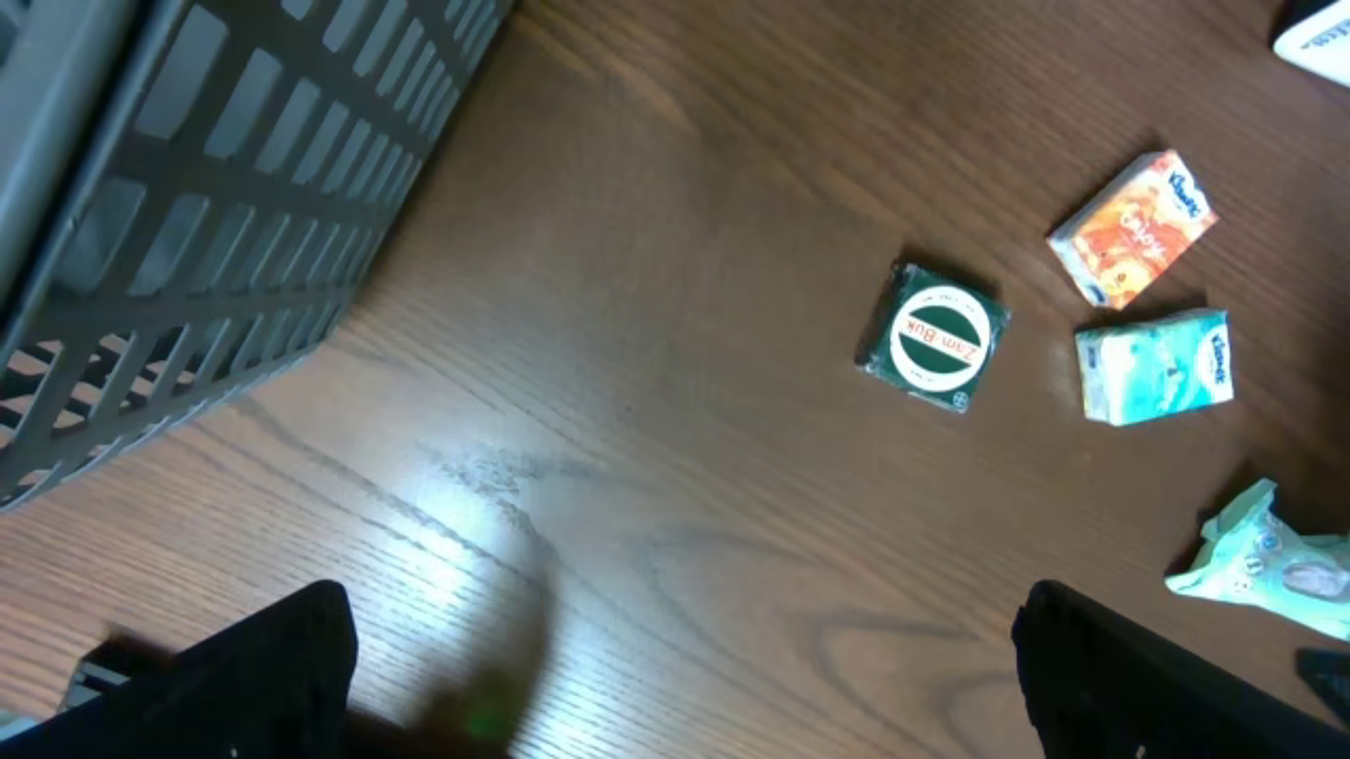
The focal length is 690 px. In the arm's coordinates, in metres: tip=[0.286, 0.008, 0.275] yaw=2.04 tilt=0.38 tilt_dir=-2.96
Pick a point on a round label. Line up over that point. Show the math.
Round label: at (939, 327)
Going straight down, the gripper lands at: (620, 394)
Gap right in the image ≈ 0.167 m
Gap up in the image ≈ 0.038 m
Image right, in the arm's axes = (cos(yaw), sin(yaw)) = (cos(2.04), sin(2.04)) = (-0.452, 0.892)
Image up, in the arm's axes = (-sin(yaw), cos(yaw)) = (-0.892, -0.452)
Move = gap right × image right + gap up × image up = 0.167 × (-0.452, 0.892) + 0.038 × (-0.892, -0.452) = (-0.109, 0.132) m
New position = tip + move = (0.286, 0.008) + (-0.109, 0.132) = (0.177, 0.140) m
Distance to move = √((-0.109)² + 0.132²) = 0.171 m
Lined up already (within 0.02 m)? 0.171 ≥ 0.02, so no
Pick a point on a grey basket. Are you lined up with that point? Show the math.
Grey basket: at (268, 119)
Going straight down, the gripper lands at: (620, 394)
Gap right in the image ≈ -0.094 m
Gap up in the image ≈ 0.093 m
Image right, in the arm's axes = (cos(yaw), sin(yaw)) = (cos(2.04), sin(2.04)) = (-0.452, 0.892)
Image up, in the arm's axes = (-sin(yaw), cos(yaw)) = (-0.892, -0.452)
Move = gap right × image right + gap up × image up = -0.094 × (-0.452, 0.892) + 0.093 × (-0.892, -0.452) = (-0.040, -0.126) m
New position = tip + move = (0.286, 0.008) + (-0.040, -0.126) = (0.246, -0.118) m
Distance to move = √((-0.040)² + (-0.126)²) = 0.132 m
Lined up (within 0.02 m)? 0.132 ≥ 0.02, so no
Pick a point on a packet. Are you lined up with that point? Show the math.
Packet: at (1154, 365)
Going straight down, the gripper lands at: (620, 394)
Gap right in the image ≈ 0.287 m
Gap up in the image ≈ 0.019 m
Image right, in the arm's axes = (cos(yaw), sin(yaw)) = (cos(2.04), sin(2.04)) = (-0.452, 0.892)
Image up, in the arm's axes = (-sin(yaw), cos(yaw)) = (-0.892, -0.452)
Move = gap right × image right + gap up × image up = 0.287 × (-0.452, 0.892) + 0.019 × (-0.892, -0.452) = (-0.147, 0.247) m
New position = tip + move = (0.286, 0.008) + (-0.147, 0.247) = (0.139, 0.255) m
Distance to move = √((-0.147)² + 0.247²) = 0.287 m
Lined up (within 0.02 m)? 0.287 ≥ 0.02, so no
